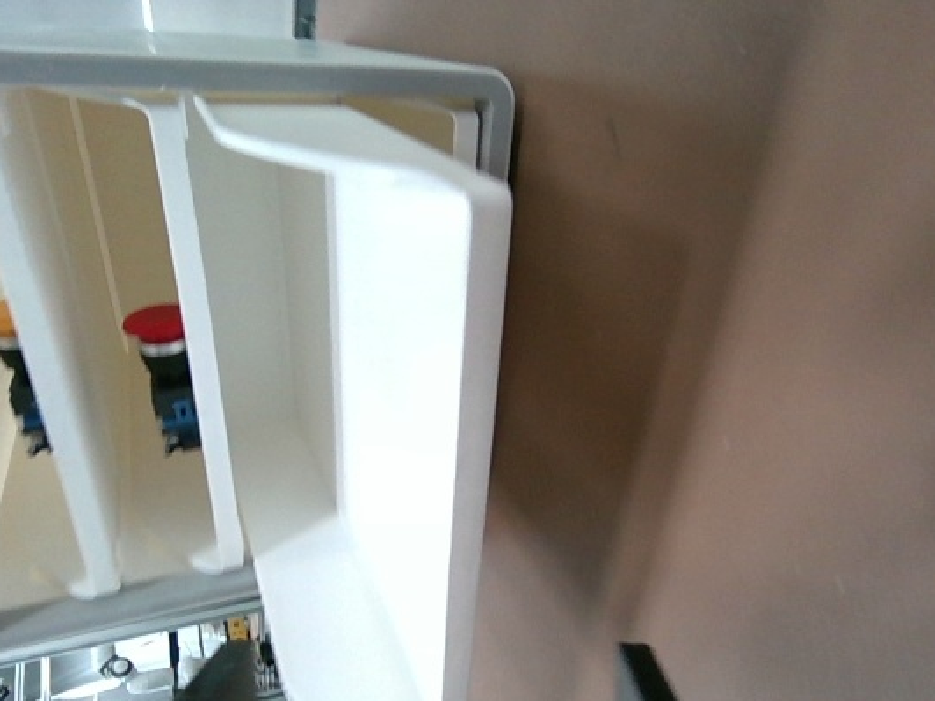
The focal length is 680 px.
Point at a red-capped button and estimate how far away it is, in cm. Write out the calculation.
Location: (159, 352)
Opposite edges: (149, 306), (176, 451)
Span in the image = sqrt((176 - 149)^2 + (451 - 306)^2) = 147 px
Actual span ≈ 8.2 cm
Distance = focal length * actual span / span in the image = 680 * 8.2 / 147 = 37.9 cm
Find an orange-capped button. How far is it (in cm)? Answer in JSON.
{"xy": [2, 341], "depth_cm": 33.6}
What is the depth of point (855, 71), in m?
0.169
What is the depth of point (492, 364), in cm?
19.7
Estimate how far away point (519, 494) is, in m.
0.383
